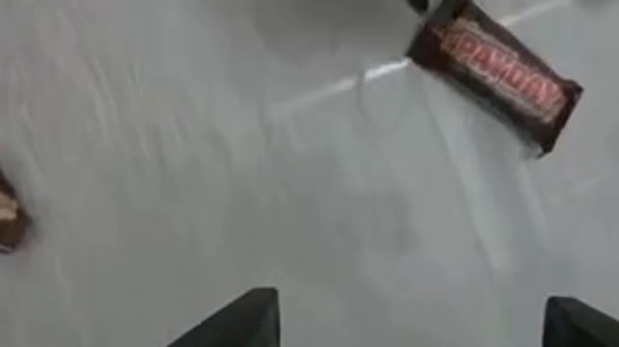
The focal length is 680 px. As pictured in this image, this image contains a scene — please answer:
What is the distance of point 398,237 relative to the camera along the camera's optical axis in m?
0.344

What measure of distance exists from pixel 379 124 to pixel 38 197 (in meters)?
0.174

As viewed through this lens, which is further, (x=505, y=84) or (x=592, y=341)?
(x=505, y=84)

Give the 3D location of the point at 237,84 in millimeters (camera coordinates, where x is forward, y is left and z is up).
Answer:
(344, 35, 44)

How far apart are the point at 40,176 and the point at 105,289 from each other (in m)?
0.064

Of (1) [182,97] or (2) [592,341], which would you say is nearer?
(2) [592,341]

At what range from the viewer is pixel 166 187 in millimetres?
344

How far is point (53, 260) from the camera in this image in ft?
1.129

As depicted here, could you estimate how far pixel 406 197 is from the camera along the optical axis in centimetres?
34.4

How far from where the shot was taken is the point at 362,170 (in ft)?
1.129

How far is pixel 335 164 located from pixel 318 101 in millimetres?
33

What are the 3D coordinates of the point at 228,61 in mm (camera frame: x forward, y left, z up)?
(345, 39, 56)

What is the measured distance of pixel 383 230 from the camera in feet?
1.129

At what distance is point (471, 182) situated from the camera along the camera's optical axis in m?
0.344

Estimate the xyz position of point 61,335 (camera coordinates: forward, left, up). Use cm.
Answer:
(34.4, 12.4, -8.1)

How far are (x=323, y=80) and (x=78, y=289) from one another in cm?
16.1

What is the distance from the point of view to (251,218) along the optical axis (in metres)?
0.344

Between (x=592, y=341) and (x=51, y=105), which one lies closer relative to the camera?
(x=592, y=341)

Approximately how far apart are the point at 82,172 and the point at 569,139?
24.8 cm

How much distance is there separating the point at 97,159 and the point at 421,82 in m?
0.167

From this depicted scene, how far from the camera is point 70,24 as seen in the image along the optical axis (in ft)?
1.131
